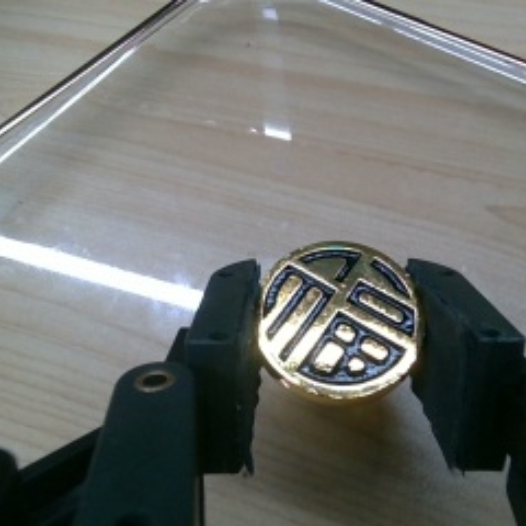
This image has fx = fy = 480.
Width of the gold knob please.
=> The real-world width of the gold knob is close to 29 mm.
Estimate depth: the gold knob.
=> The distance from the camera to the gold knob is 85 mm.
